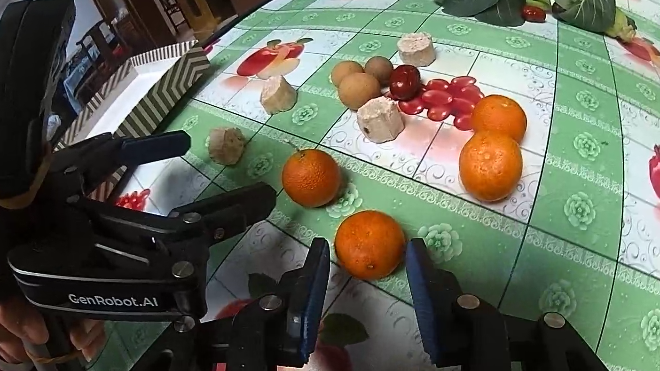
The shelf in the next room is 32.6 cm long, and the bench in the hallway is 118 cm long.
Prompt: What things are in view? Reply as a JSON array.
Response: ["black gripper", "orange fruits", "small round brown items", "dark red round item", "pale chunky pieces", "striped box", "leafy greens", "patterned tablecloth", "hand"]

Prompt: What does the small orange at (370, 250) measure across? [centimeters] Digits only.
Response: 3.0

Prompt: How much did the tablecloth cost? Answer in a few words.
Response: Can't tell from the photo.

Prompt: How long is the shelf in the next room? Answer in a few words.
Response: 32.6 cm

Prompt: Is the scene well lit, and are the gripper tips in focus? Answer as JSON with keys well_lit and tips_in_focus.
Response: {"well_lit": true, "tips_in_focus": true}

